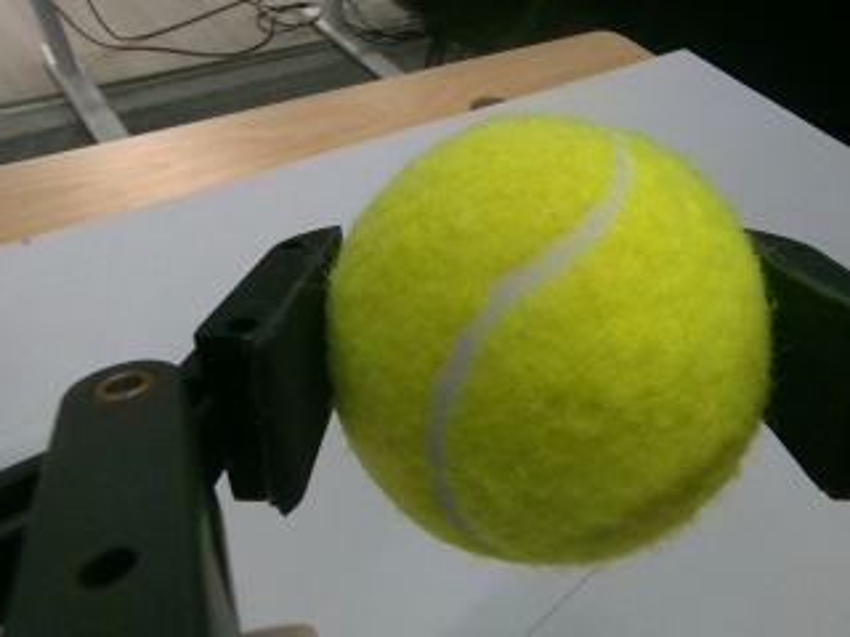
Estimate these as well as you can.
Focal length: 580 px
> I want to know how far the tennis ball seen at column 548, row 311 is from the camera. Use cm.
7.2
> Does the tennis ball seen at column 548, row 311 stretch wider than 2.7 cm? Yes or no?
Yes
